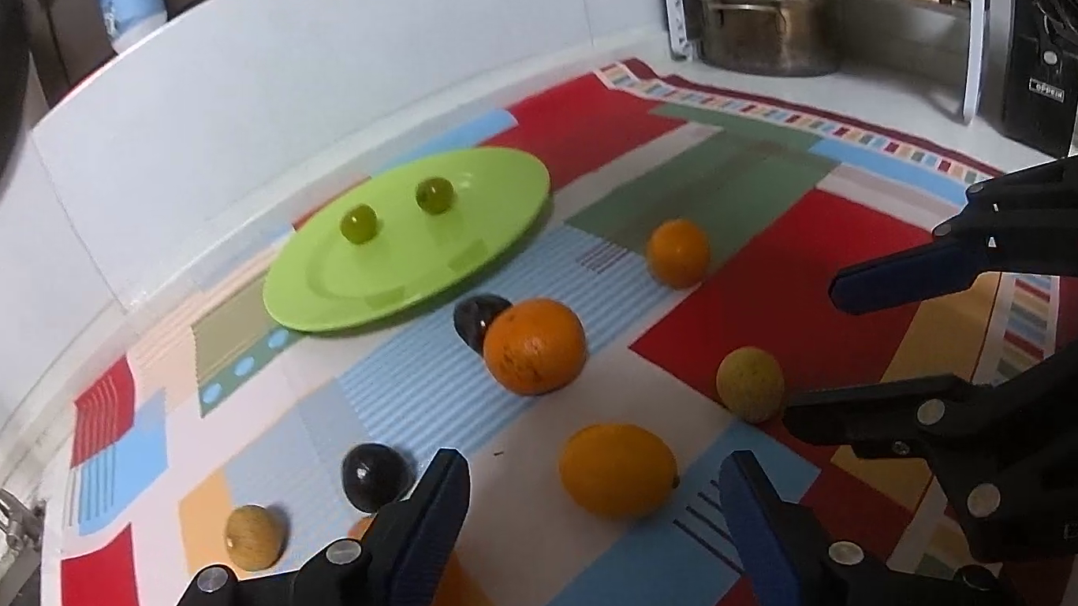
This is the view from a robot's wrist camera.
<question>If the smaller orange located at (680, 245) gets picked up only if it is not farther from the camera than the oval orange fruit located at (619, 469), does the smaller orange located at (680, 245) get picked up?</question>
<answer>no</answer>
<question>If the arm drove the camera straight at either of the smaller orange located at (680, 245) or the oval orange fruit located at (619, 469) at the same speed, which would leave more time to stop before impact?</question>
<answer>the smaller orange</answer>
